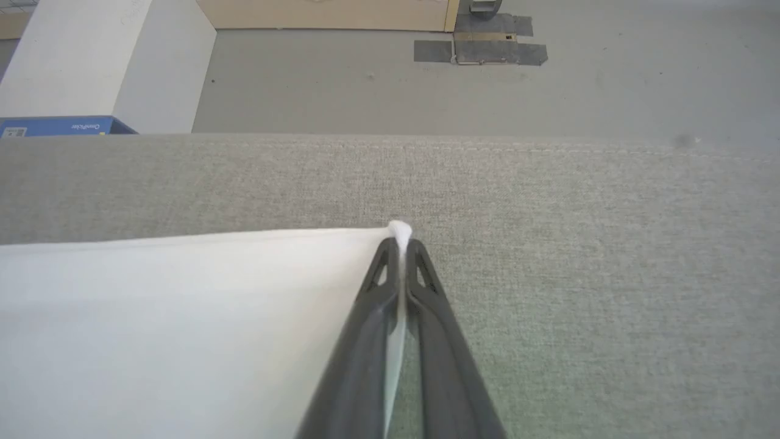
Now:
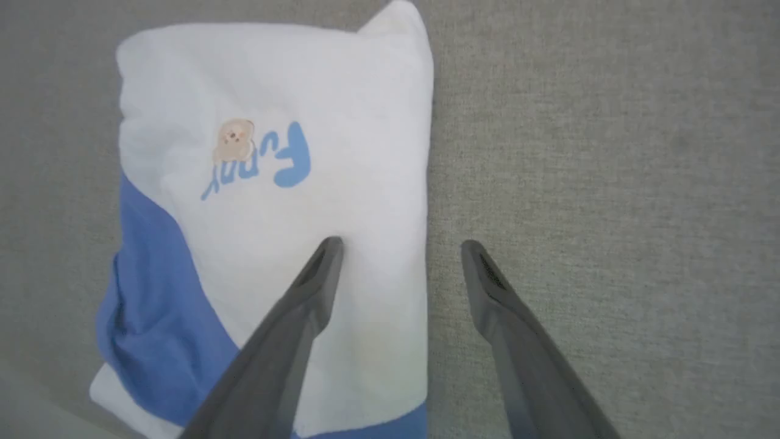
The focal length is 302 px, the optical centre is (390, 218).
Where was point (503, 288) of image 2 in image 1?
on the gripper
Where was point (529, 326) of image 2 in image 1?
on the gripper
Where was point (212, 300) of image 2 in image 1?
out of view
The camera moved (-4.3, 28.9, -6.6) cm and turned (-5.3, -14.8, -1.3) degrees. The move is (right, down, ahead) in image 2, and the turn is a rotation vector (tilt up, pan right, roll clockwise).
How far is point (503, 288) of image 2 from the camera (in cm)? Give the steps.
Match in image 1: it moves with the camera, so can't triangulate
Depth by eye ≈ 8.6 cm
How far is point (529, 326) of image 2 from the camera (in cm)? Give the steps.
Match in image 1: it moves with the camera, so can't triangulate
Depth by eye ≈ 7.2 cm
